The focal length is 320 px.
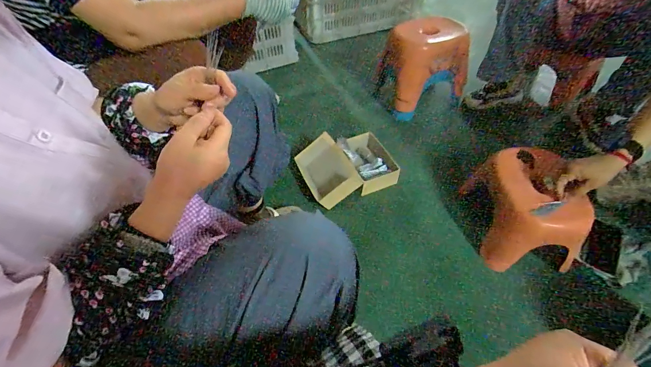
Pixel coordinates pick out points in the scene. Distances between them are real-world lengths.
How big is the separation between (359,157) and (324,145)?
0.134 metres

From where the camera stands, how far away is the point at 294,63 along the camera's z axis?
147.7cm

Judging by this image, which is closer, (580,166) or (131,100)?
(131,100)

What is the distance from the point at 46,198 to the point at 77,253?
5.8 cm

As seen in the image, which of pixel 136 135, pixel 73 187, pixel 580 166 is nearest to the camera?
pixel 73 187

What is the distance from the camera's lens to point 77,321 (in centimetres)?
29.9

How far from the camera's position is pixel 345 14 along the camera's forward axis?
159.0cm

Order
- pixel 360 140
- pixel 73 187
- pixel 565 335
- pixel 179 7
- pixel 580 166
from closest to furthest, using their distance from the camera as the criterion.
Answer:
pixel 565 335
pixel 73 187
pixel 179 7
pixel 580 166
pixel 360 140

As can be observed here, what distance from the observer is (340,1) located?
5.018 ft

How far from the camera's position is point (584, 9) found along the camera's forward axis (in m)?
1.046

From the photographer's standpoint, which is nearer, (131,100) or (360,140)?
(131,100)

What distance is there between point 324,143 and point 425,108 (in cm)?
45.9

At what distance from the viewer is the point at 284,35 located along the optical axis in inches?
54.81

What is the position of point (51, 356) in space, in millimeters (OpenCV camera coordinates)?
(-236, 149, 276)

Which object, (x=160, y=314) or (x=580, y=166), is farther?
(x=580, y=166)

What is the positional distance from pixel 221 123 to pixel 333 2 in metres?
1.393

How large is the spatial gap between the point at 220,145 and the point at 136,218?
0.391 ft

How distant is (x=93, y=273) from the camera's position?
31.3 centimetres

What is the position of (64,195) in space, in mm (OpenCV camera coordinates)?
(-254, 12, 311)

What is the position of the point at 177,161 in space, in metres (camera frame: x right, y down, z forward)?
(-0.163, -0.024, 0.352)

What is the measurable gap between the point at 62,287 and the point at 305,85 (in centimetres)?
120.3

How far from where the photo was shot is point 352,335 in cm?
34.7

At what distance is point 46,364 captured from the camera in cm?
27.3
